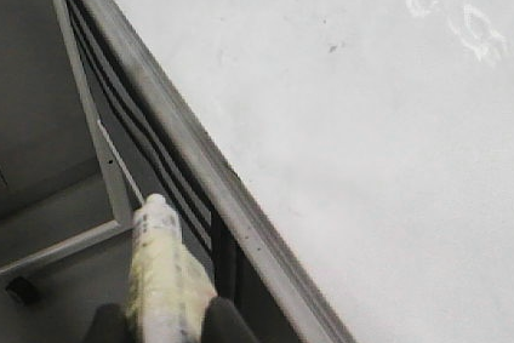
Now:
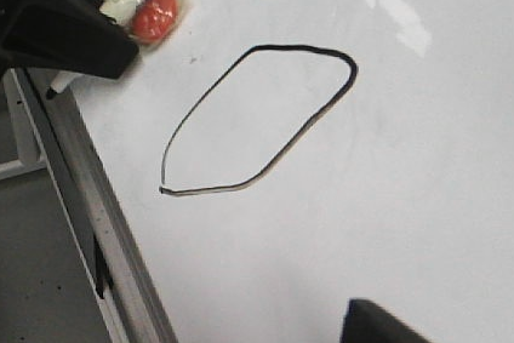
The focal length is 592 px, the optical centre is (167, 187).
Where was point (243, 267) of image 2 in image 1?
[439, 261]
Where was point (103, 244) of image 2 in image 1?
[256, 261]
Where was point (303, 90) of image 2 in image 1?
[481, 48]
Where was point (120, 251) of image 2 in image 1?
[278, 267]
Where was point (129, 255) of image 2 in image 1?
[289, 270]
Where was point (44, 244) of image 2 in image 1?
hidden
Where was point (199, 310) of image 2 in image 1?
[390, 320]
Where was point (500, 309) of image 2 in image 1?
out of view
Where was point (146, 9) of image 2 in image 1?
moved
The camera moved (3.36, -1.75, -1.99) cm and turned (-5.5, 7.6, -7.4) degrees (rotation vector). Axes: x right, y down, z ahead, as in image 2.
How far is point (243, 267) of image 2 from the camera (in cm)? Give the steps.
Match in image 1: (439, 261)
Lens distortion: small
Without the rotation = (439, 261) rotated by (5.5, -7.6, 7.4) degrees = (340, 229)
Disparity in x = 340 - 243 = 97 px
Pixels from centre = 340 - 167 = 173 px
Depth = (focal length × move right - pixels from centre × move ahead) / disparity = (592 × 3.36 - 173 × (-1.99)) / 97 = (1989.12 - (-344.27)) / 97 = 2333.39 / 97 = 24.1 cm
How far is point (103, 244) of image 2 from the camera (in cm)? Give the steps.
Match in image 1: (256, 261)
Lens distortion: small
Without the rotation = (256, 261) rotated by (5.5, -7.6, 7.4) degrees = (170, 209)
Disparity in x = 170 - 103 = 67 px
Pixels from centre = 170 - 167 = 3 px
Depth = (focal length × move right - pixels from centre × move ahead) / disparity = (592 × 3.36 - 3 × (-1.99)) / 67 = (1989.12 - (-5.97)) / 67 = 1995.09 / 67 = 29.8 cm
